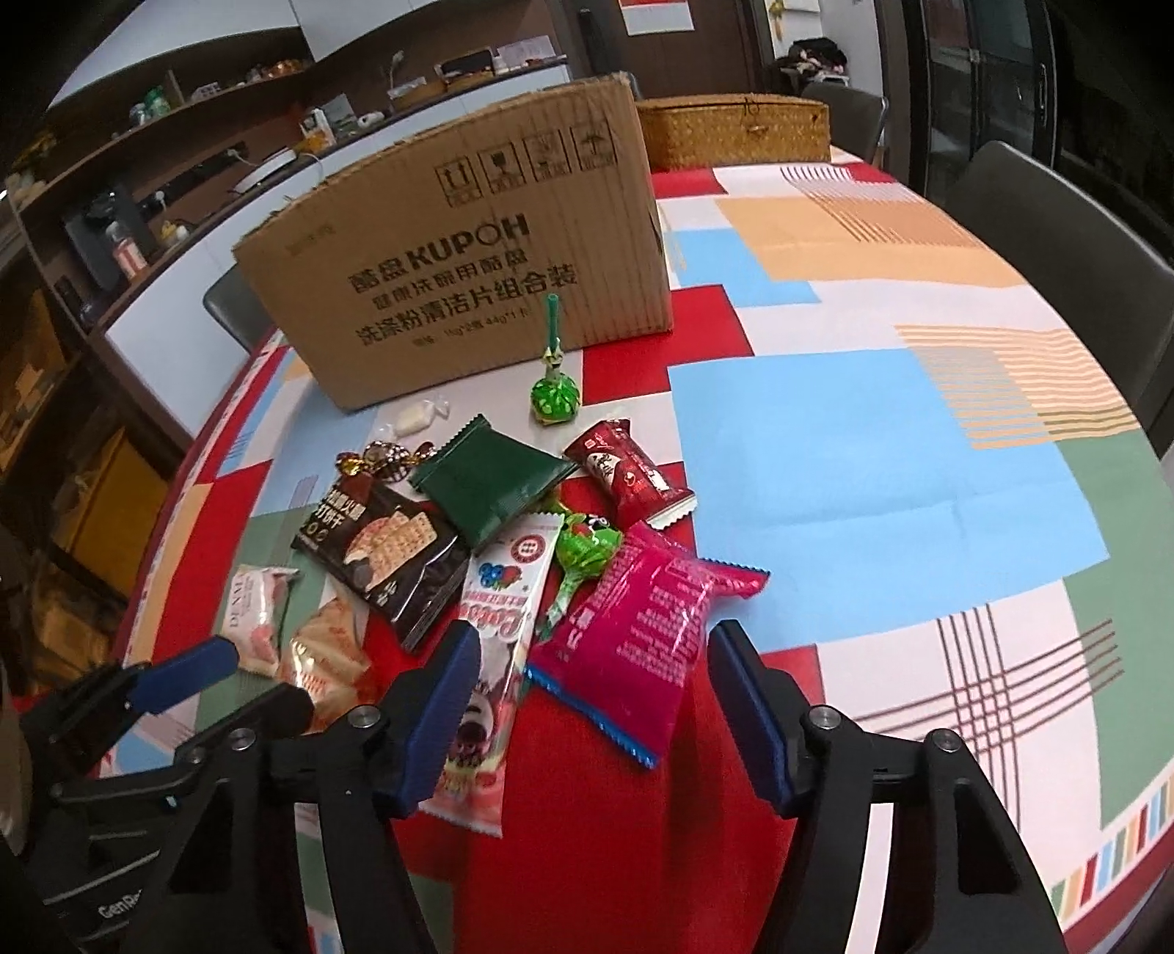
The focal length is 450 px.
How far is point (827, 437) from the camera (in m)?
0.19
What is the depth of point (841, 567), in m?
0.15
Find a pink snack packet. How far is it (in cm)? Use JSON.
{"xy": [621, 657], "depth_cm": 13.5}
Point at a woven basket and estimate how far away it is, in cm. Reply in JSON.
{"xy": [731, 127], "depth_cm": 39.6}
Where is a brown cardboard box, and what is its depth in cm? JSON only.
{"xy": [413, 273], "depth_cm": 20.2}
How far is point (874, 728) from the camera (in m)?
0.12
